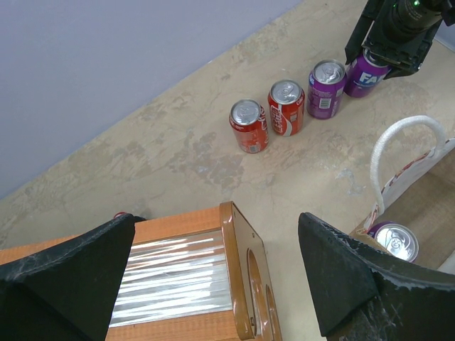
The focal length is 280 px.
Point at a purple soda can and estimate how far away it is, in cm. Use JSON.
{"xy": [328, 76], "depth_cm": 47.4}
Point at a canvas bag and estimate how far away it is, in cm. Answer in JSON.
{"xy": [416, 199], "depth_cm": 47.9}
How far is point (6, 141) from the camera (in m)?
0.567
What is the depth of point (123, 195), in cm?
60.4
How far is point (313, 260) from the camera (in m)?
0.117
